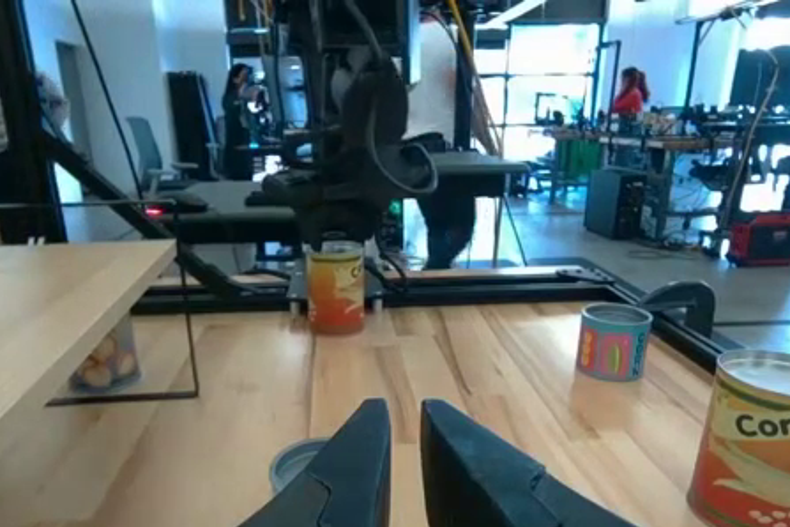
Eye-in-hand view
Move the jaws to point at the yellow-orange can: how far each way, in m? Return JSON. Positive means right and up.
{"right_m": 0.221, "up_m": -0.122}

